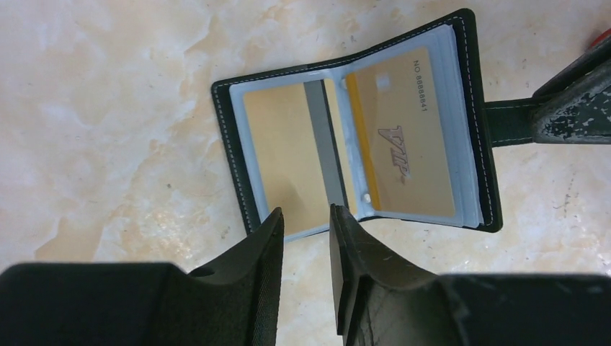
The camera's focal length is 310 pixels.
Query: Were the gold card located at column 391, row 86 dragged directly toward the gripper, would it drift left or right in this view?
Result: left
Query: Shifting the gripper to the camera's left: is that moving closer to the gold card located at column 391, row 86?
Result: no
